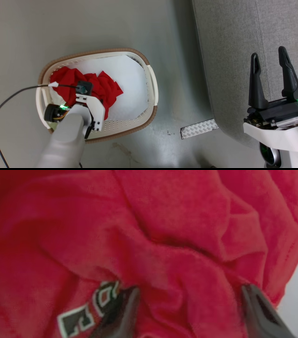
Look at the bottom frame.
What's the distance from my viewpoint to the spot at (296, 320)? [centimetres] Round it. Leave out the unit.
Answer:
15
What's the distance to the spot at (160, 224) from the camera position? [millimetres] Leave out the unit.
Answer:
100
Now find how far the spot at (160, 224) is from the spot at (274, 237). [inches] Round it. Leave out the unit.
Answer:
2
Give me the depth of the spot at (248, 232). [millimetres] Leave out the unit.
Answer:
99
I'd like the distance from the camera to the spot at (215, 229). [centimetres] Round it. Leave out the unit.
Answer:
10
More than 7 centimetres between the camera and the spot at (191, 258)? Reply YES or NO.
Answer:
YES
